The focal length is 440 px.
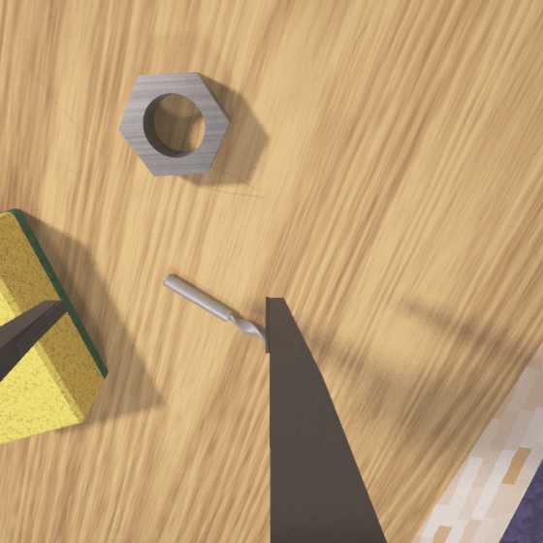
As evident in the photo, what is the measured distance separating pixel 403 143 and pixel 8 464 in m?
0.287

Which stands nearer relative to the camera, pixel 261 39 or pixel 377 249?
pixel 261 39

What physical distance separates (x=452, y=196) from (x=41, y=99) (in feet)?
0.626

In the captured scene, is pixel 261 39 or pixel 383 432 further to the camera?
pixel 383 432

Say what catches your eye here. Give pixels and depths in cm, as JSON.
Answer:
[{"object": "nut", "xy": [147, 136], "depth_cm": 18.0}]

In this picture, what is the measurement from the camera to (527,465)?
0.280m

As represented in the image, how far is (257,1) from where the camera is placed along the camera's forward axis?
7.00 inches

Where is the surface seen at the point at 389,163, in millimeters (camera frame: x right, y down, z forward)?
(55, -50, 204)

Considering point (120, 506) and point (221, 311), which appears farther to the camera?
point (120, 506)

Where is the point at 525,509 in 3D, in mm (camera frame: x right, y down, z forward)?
(781, 733, 1354)

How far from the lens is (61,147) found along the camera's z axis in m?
0.197

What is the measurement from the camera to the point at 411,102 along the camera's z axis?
194 mm

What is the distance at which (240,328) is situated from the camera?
22.7 cm

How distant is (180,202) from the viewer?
208mm

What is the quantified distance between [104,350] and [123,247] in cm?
6.1

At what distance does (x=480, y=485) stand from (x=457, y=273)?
0.154m

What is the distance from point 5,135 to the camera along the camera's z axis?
194 millimetres

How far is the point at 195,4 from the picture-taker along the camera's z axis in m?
0.177
